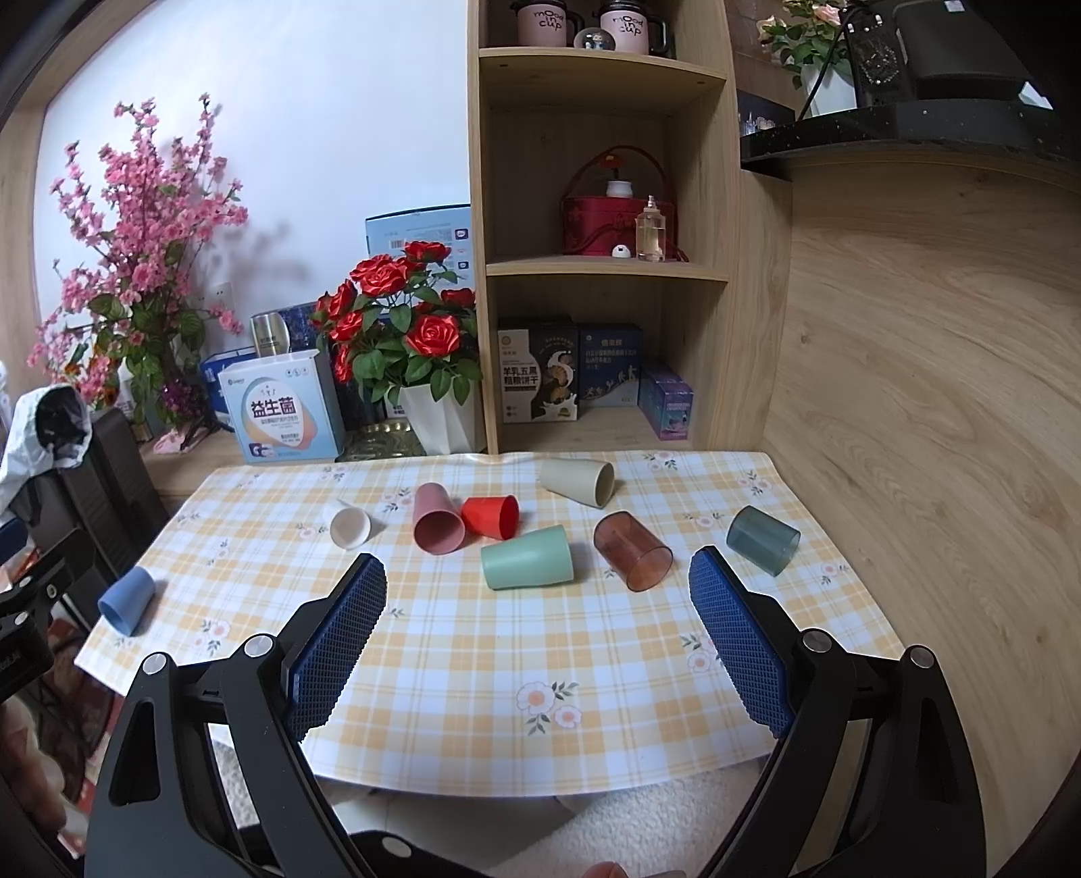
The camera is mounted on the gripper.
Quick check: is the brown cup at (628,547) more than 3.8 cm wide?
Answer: yes
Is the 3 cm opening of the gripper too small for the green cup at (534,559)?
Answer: yes
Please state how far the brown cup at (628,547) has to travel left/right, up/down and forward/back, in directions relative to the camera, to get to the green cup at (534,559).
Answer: left by 11.1 cm, then down by 1.2 cm, then back by 0.4 cm
